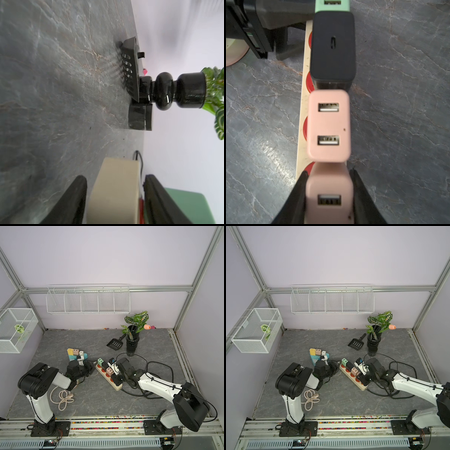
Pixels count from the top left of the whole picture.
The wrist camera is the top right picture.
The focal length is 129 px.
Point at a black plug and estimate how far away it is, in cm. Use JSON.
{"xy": [332, 45], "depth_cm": 7.9}
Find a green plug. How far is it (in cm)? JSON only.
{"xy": [331, 2], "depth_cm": 9.4}
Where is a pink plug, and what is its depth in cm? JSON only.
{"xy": [329, 199], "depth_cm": 6.8}
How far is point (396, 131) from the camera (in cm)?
17.5
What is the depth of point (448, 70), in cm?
18.5
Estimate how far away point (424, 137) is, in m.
0.170
